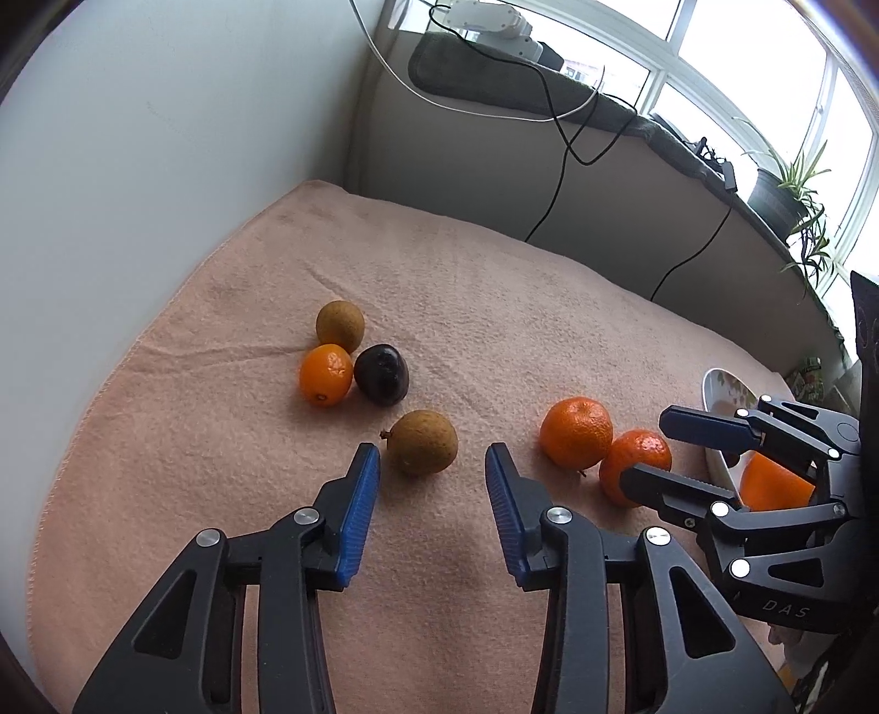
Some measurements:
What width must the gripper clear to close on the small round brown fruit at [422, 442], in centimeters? 2.7 cm
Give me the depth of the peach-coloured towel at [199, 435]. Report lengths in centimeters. 11.4 cm
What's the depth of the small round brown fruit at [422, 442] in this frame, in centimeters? 12.0 cm
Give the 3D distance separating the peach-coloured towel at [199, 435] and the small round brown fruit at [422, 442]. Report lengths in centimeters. 9.3 cm
